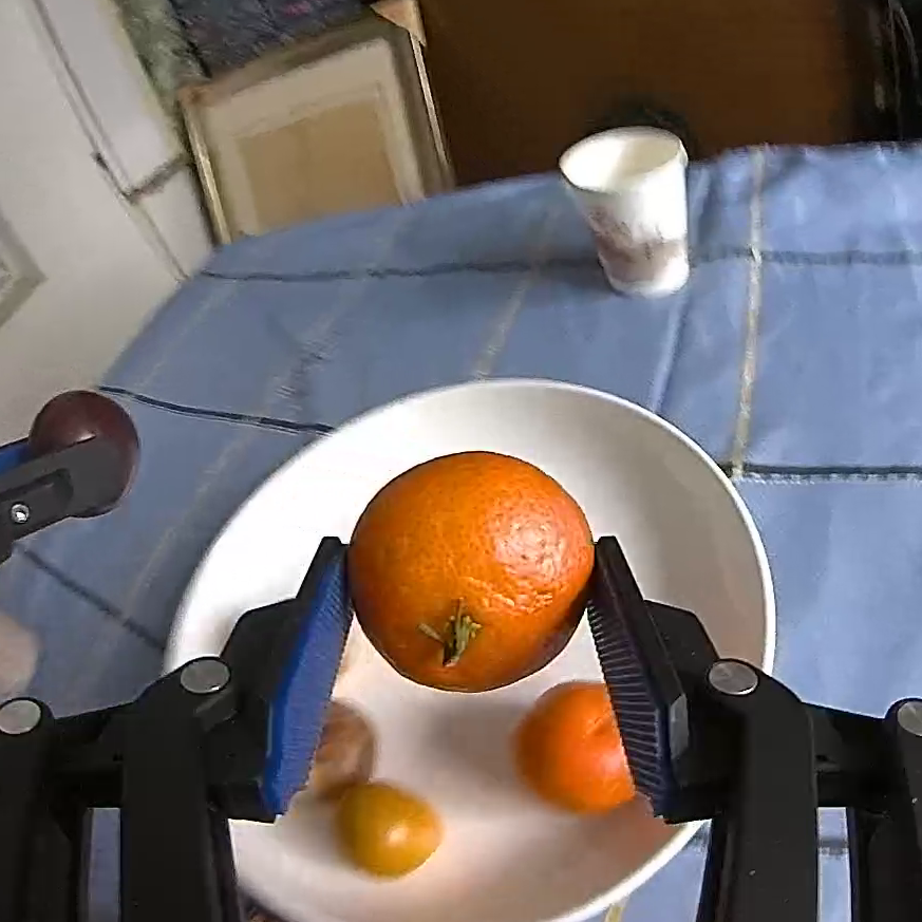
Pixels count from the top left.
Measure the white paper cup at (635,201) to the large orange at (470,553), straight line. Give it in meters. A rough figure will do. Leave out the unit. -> 0.29
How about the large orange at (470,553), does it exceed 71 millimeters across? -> no
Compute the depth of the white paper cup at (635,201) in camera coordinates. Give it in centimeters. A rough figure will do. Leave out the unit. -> 34
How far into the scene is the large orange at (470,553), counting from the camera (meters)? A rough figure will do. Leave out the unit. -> 0.10
